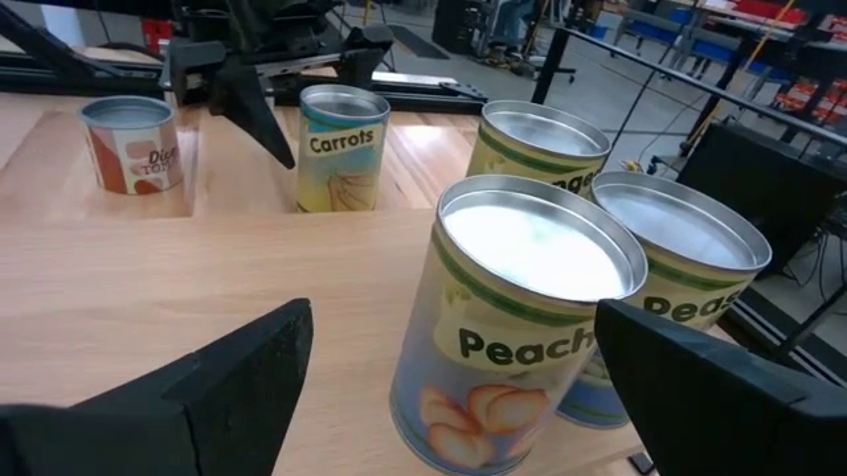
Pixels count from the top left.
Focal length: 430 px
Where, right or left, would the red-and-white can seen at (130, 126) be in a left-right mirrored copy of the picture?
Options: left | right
right
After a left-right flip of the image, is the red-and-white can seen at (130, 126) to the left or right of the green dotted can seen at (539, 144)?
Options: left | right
right
